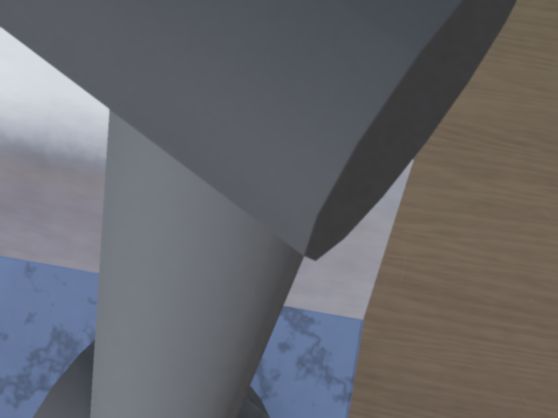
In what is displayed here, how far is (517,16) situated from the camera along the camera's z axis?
143.6 centimetres

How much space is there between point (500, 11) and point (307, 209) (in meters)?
0.079

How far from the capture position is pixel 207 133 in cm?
21.3

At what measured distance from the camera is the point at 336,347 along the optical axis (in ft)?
2.255

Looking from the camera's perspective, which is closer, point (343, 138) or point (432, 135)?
point (343, 138)

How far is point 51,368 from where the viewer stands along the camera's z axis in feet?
2.256

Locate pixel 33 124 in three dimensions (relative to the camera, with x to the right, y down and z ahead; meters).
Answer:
(-0.164, -0.057, 0.644)

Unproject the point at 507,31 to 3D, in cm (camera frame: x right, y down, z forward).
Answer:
(34.0, -26.3, 142.9)

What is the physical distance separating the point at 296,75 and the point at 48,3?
6.4 centimetres

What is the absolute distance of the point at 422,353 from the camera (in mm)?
1291

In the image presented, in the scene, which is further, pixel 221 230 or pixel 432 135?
pixel 432 135

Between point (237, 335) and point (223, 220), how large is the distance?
8.1cm

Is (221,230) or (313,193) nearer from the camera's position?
(313,193)

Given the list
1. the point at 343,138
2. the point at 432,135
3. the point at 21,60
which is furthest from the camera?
the point at 432,135

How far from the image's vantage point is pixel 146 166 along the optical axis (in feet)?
0.865

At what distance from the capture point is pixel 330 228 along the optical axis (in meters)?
0.233

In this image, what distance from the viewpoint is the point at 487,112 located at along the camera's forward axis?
1391mm

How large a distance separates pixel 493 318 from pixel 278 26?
45.59 inches

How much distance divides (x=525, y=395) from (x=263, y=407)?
71.9 centimetres

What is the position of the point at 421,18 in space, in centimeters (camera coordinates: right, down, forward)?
(2.8, -3.8, 19.1)

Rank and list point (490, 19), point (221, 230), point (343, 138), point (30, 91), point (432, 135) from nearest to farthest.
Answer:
point (343, 138), point (490, 19), point (221, 230), point (30, 91), point (432, 135)

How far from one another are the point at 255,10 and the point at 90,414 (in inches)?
13.12

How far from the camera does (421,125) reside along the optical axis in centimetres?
25.3
